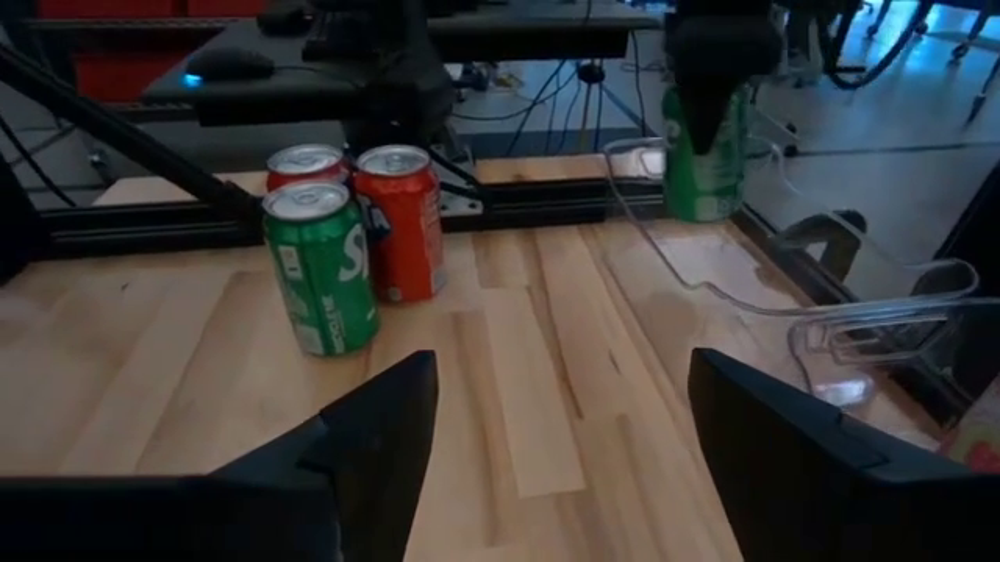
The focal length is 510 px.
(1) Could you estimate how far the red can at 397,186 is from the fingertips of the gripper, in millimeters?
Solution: 294 millimeters
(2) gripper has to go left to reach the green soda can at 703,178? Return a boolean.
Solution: False
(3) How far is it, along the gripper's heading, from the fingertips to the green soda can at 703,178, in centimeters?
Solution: 31.7 centimeters
